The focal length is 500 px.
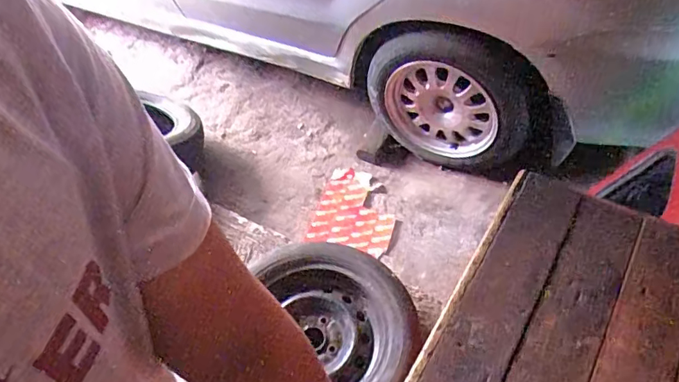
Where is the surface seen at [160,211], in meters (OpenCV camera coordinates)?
(-0.102, 0.012, 0.286)

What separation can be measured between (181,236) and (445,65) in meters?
1.337

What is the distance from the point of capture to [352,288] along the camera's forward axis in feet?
4.351

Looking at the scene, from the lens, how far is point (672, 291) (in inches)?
29.75

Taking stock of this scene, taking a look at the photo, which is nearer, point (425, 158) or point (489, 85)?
point (489, 85)

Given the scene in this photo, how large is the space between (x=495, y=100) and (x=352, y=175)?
1.853 ft

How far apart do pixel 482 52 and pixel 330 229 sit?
2.389 feet

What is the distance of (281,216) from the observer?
5.786 feet

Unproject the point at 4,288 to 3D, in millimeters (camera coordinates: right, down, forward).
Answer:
(-132, 39, 198)

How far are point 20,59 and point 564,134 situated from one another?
1.584 m

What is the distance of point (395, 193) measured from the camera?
1.813m

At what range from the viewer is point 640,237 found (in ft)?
2.667

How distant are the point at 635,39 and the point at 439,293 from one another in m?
0.840

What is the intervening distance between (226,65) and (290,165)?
2.054ft

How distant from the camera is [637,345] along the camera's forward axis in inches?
27.95

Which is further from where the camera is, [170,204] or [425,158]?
[425,158]

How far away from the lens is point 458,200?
5.775 ft

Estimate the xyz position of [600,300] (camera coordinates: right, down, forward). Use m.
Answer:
(0.394, 0.165, 0.754)

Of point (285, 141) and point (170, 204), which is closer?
point (170, 204)

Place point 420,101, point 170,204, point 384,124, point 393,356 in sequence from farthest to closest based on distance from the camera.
point 384,124 > point 420,101 > point 393,356 > point 170,204

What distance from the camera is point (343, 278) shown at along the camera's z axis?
4.402 feet

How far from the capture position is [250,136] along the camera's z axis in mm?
2010

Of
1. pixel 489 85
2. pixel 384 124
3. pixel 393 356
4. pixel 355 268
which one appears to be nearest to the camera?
pixel 393 356
